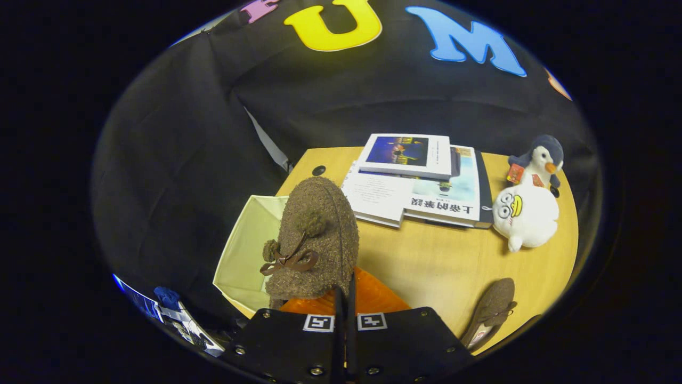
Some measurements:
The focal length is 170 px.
How much further away from here is point column 292, row 152 than point column 218, row 169?
[a] 239 mm
[b] 124 mm
Answer: a
How much further away from here is point column 451, row 83 than point column 371, row 299?
[a] 270 mm
[b] 453 mm
Answer: a
How much further away from here is point column 431, row 156 than the pale fabric box at column 242, row 250?
[a] 111 mm
[b] 52 mm
[c] 24 mm
Answer: b
How much further away from here is point column 282, row 179 than the fuzzy brown slipper at column 314, row 239?
[a] 969 mm
[b] 550 mm
[c] 312 mm
[d] 177 mm
Answer: a
